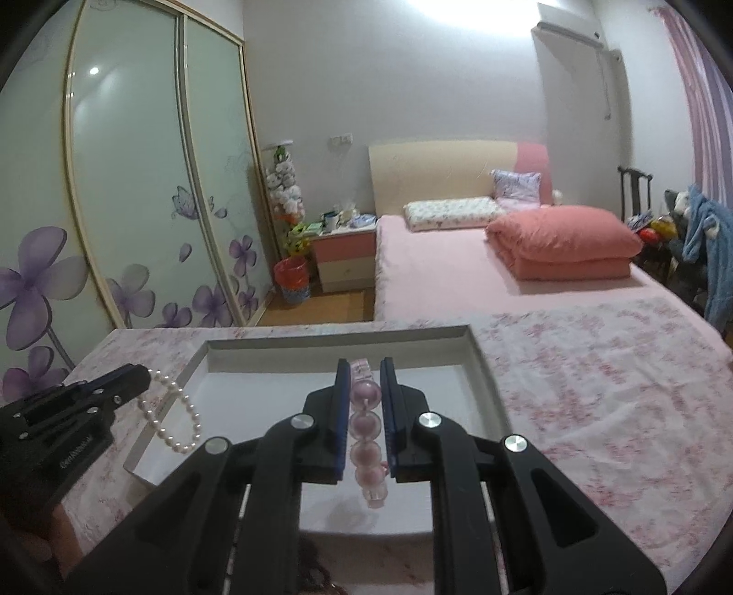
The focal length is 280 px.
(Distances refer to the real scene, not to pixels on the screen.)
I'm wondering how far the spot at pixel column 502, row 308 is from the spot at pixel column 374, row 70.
That's roughly 191.8 centimetres.
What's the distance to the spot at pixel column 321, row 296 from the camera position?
Around 207.2 centimetres.
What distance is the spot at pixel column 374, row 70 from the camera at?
Estimated at 159.0 centimetres.
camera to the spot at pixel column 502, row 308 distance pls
About 89.3 centimetres.
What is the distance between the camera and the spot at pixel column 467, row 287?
About 104.8 centimetres from the camera.
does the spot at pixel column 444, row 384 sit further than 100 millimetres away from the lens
Yes
